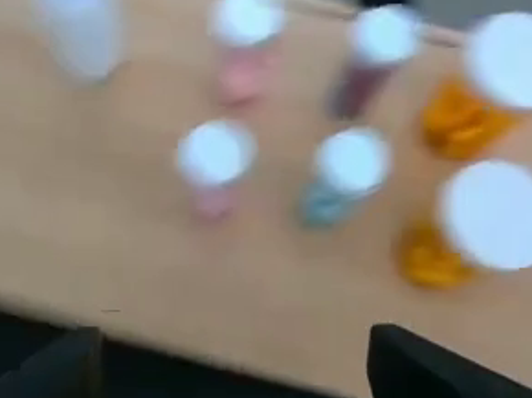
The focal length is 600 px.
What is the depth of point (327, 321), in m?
0.29
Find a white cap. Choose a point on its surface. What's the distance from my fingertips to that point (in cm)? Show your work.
Where the fingertips would meet: pixel (252, 362), depth ≈ 10.9 cm
White cap: pixel (499, 204), depth ≈ 23.3 cm
Ahead = object depth − fingertip depth = 23.3 − 10.9 = 12.4 cm
Right of the fingertips ≈ 10.9 cm
Down from the fingertips ≈ -4.0 cm
Distance = √(ahead² + right² + down²) = √(12.4² + 10.9² + (-4.0)²) = 17.0 cm
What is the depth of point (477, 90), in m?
0.25
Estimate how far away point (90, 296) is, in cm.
28.9
